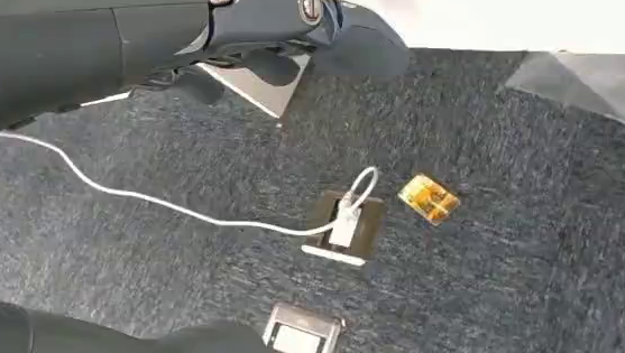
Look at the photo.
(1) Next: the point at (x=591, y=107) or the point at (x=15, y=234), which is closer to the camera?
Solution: point at (x=591, y=107)
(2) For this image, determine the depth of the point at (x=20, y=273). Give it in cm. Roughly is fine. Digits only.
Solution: 99
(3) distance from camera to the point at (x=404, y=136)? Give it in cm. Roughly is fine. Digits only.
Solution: 84
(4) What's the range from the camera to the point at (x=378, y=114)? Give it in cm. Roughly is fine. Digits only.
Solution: 88
